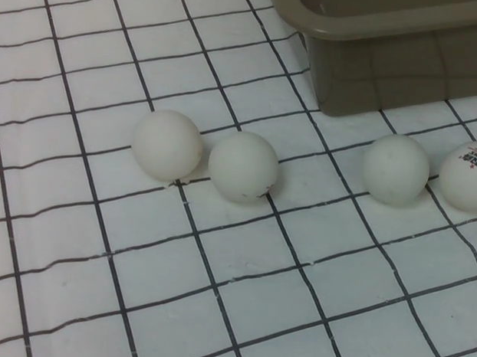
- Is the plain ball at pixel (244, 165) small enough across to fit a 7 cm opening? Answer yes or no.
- Yes.
